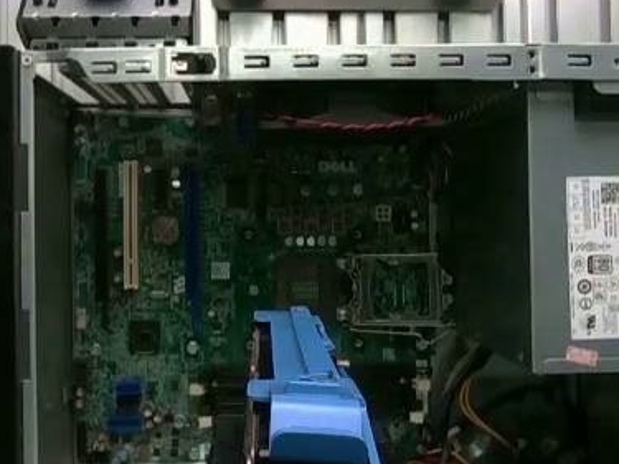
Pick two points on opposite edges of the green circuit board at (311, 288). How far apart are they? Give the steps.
Real size: about 24.3 cm
Opposite edges: (77, 290), (440, 287)
Apparent size = sqrt((440 - 77)^2 + (290 - 287)^2) = 363 px
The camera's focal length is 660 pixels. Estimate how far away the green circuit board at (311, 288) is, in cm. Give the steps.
Distance = focal length * real size / apparent size = 660 * 24.3 / 363 = 44.2 cm
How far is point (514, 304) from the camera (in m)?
0.329
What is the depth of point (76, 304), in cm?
44.1
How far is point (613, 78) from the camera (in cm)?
29.7
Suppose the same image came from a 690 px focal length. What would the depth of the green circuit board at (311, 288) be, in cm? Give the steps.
Distance = focal length * real size / apparent size = 690 * 24.3 / 363 = 46.2 cm
